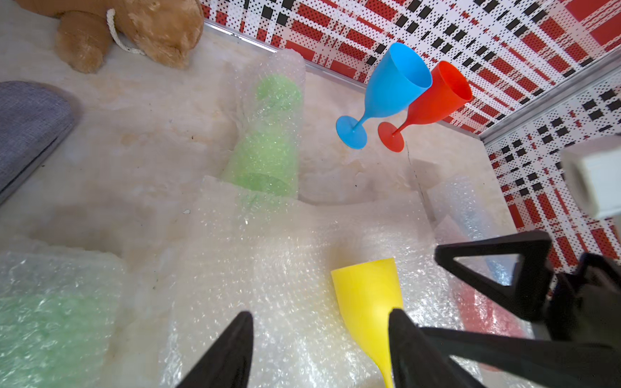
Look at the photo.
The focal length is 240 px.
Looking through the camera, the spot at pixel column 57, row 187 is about 25.7 cm away.
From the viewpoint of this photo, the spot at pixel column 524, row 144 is 68.1 cm away.
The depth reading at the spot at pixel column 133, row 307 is 24.8 cm.
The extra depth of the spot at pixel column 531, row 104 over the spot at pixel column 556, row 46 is 14.0 cm.
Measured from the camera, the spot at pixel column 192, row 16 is 32.6 cm away.
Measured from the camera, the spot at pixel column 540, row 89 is 62.1 cm away.
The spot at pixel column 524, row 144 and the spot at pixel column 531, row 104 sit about 10.6 cm from each other.
